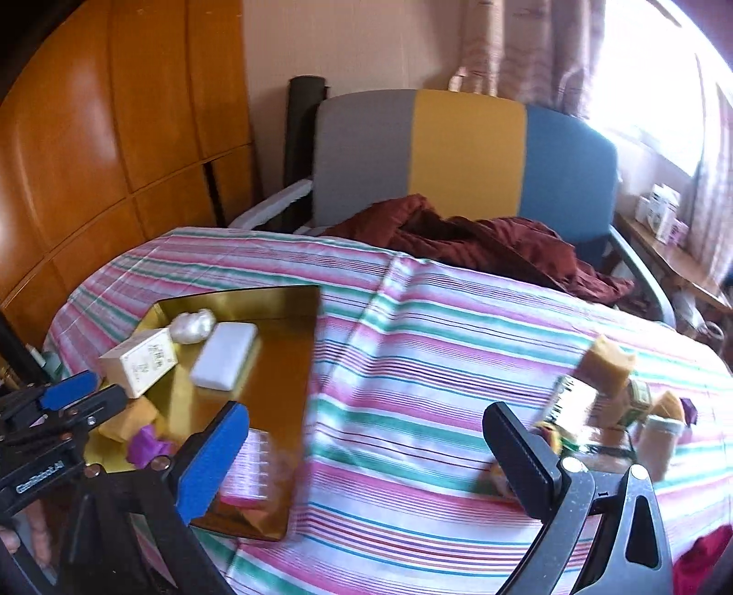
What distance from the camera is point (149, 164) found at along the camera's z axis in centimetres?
69.7

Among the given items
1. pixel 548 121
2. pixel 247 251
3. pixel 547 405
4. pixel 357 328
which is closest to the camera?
pixel 547 405

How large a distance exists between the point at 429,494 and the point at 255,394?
204 mm

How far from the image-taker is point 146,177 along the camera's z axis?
70.8 cm

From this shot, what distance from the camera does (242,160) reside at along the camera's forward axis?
3.808ft

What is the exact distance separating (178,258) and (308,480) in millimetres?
602

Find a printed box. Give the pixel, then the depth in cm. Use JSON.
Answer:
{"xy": [573, 403], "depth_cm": 22.6}

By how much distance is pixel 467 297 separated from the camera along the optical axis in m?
0.397

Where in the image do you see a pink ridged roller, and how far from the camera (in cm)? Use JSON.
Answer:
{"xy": [247, 467], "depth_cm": 18.7}

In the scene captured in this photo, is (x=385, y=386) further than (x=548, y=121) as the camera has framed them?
No

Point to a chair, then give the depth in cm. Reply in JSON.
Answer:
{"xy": [463, 156], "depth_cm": 75.9}

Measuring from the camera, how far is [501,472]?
0.616 ft

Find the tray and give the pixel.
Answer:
[302,366]

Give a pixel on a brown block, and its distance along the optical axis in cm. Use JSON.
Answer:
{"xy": [605, 362], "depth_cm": 24.8}

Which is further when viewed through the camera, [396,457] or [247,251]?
[247,251]

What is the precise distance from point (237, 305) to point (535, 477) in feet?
1.230

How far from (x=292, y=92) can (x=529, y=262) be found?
113.5cm

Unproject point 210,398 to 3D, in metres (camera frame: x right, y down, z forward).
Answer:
(-0.176, 0.089, 0.280)

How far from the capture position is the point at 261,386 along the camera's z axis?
11.58 inches

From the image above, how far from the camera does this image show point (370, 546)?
16.9cm

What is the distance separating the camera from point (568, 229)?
73.2cm

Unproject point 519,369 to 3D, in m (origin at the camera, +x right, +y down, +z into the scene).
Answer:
(0.184, 0.057, 0.297)

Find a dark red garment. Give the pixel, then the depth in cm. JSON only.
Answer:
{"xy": [481, 238], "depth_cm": 52.1}
